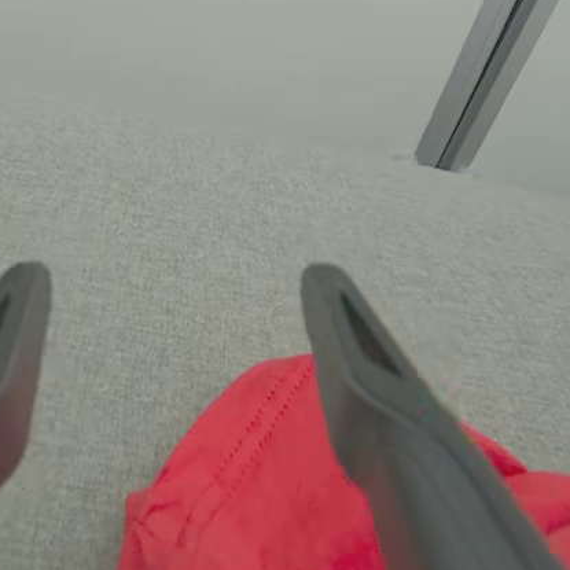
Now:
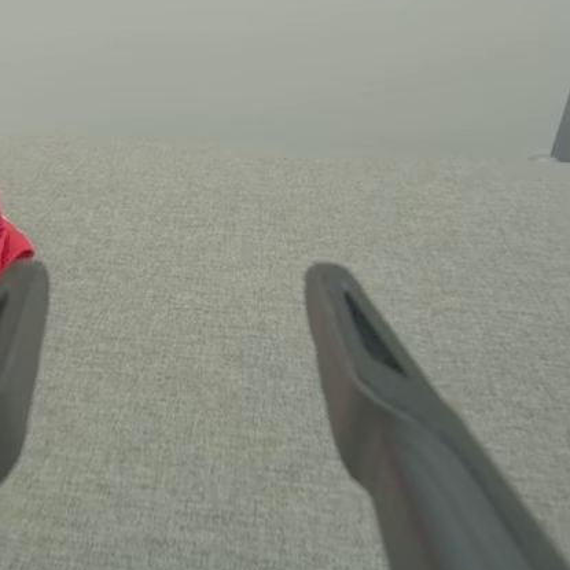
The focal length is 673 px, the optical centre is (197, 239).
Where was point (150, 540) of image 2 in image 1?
out of view
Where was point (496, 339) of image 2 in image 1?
hidden
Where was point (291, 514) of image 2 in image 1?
[78, 540]
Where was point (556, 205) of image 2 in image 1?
[414, 209]
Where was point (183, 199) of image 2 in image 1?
[24, 154]
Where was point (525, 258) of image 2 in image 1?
[376, 262]
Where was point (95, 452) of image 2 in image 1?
out of view
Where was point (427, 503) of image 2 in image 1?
on the gripper
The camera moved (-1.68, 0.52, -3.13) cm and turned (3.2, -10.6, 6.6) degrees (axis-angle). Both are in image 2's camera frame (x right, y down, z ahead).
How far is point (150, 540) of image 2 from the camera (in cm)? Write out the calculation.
Same point in image 1: out of view, so can't triangulate
Depth ≈ 18.7 cm
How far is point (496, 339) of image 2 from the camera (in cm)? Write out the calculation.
Same point in image 1: hidden, so can't triangulate
Depth ≈ 25.1 cm
